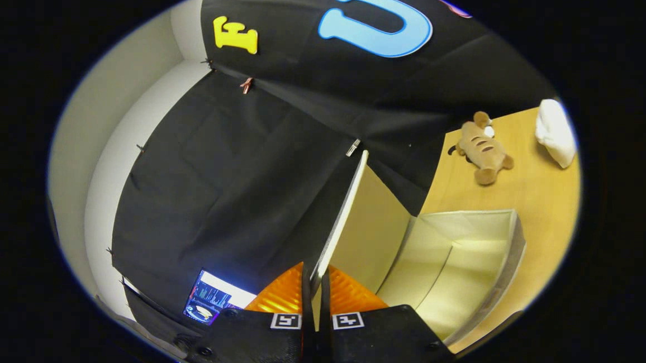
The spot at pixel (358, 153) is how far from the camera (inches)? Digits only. 36.9
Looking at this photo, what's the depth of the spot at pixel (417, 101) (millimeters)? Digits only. 595
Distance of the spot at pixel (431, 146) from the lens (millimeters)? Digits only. 793
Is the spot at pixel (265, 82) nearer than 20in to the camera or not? No
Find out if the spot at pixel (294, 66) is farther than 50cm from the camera Yes
